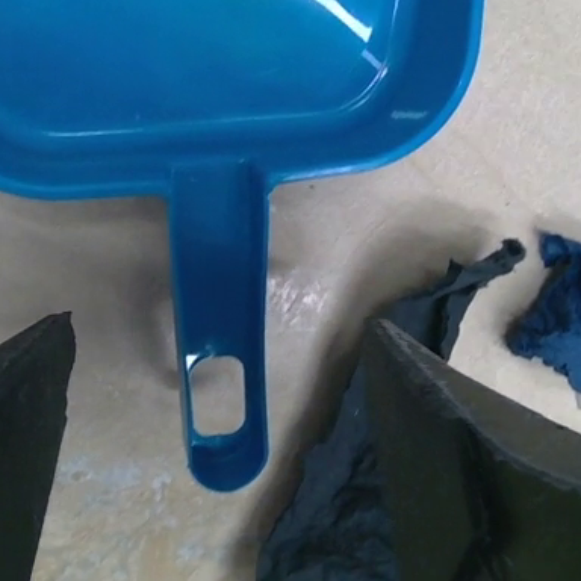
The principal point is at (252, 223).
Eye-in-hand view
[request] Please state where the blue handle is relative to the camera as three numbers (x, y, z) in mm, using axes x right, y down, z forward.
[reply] (-7, -6, 129)
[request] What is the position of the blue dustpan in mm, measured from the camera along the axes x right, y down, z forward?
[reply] (-29, -34, 140)
